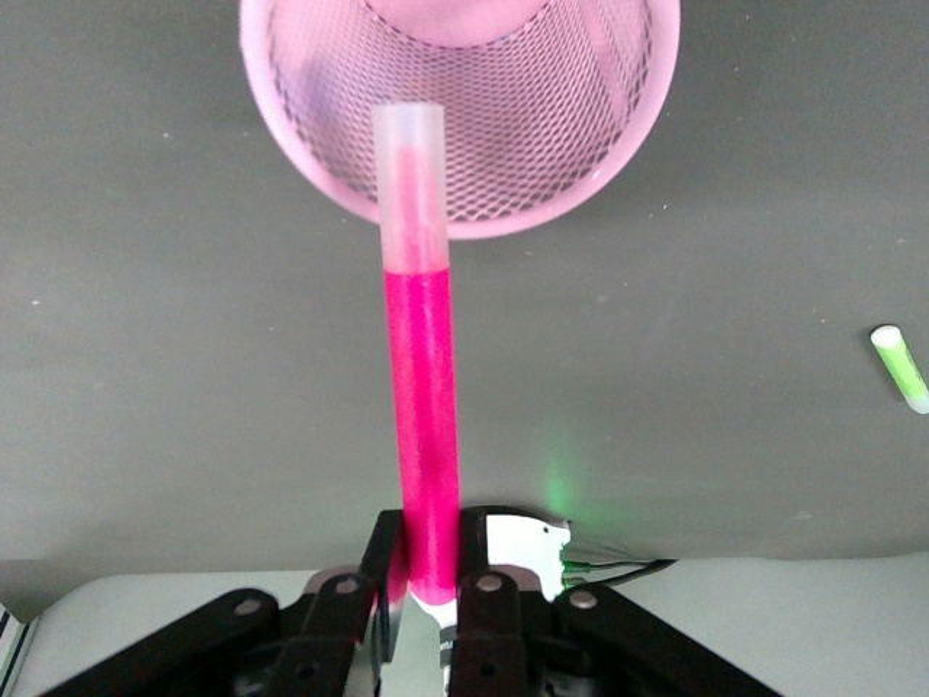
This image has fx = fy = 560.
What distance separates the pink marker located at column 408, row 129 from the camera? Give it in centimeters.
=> ~10.9 cm
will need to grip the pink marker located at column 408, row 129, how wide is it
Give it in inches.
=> ~0.6 in
